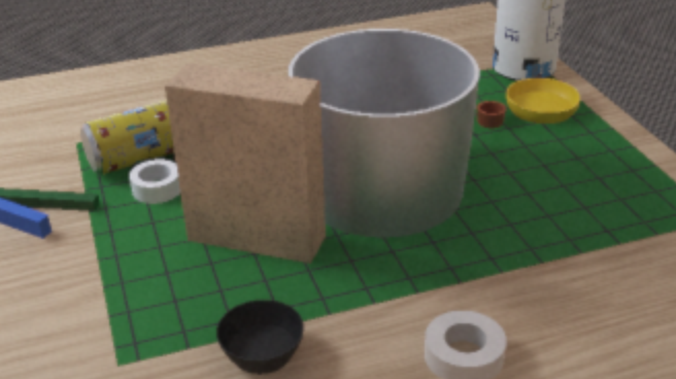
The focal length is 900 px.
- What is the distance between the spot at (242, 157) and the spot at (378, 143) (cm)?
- 11.2 cm
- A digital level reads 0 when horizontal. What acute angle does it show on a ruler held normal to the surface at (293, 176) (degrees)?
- 0 deg
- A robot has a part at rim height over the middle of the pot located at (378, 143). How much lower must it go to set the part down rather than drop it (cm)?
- 12.1 cm
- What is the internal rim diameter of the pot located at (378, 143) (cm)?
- 16.1 cm
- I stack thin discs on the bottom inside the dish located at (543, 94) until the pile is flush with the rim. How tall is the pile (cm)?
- 1.5 cm
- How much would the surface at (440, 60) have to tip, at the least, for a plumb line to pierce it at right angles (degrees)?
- 89 deg
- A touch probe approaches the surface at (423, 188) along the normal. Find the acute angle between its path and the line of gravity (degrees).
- 86 deg
